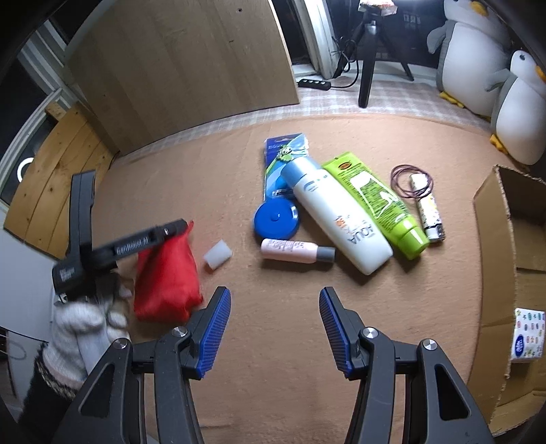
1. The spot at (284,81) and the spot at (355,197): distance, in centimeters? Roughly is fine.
25 cm.
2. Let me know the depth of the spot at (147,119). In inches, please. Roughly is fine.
16 in.
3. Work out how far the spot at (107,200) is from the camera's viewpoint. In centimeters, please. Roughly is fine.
44 cm.
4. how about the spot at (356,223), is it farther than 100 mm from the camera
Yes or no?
Yes.
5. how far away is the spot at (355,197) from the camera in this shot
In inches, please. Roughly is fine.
8 in.
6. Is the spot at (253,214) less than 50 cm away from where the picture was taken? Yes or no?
Yes.
